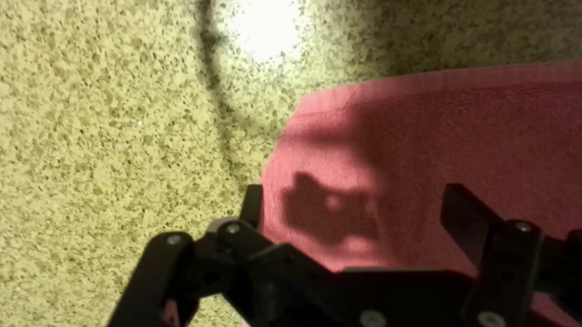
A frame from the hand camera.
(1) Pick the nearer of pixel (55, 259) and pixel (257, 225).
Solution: pixel (257, 225)
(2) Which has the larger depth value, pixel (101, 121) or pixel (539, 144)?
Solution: pixel (101, 121)
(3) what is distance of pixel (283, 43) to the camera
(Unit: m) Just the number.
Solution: 0.221
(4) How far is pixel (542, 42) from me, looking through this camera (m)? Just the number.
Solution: 0.203
